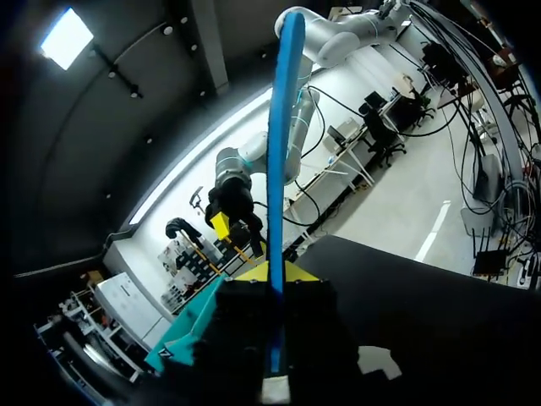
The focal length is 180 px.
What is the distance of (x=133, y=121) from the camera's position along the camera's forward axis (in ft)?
6.448

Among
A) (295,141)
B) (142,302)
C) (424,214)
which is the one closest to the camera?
(295,141)

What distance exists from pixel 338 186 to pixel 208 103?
297.8 centimetres

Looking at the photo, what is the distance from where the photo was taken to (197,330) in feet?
0.911

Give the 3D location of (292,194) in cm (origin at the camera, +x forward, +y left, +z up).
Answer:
(304.4, -29.8, 6.9)

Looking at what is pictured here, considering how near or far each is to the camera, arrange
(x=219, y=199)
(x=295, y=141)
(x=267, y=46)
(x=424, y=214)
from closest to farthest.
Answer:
(x=219, y=199)
(x=295, y=141)
(x=424, y=214)
(x=267, y=46)

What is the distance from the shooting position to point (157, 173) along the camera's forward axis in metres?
2.766

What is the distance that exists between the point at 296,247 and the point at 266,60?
3.931 metres

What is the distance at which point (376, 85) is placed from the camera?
339.9cm

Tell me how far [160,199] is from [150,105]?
73.74 inches

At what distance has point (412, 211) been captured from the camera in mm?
1327

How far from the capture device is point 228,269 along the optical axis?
3.030 m

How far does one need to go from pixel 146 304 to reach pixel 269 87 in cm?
469.5

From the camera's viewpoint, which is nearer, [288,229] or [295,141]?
[295,141]

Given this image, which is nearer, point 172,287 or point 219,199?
point 219,199

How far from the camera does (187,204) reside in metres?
3.093

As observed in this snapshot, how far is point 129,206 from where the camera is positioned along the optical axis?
2.721 metres

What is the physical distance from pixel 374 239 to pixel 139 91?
351.0 cm

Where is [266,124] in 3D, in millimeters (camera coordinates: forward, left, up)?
(3210, 152, 1421)

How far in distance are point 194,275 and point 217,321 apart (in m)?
3.211

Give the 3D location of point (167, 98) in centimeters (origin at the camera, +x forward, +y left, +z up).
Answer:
(221.3, 177.0, 166.3)

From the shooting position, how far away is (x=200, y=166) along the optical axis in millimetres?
3129

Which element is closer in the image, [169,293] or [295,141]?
[295,141]
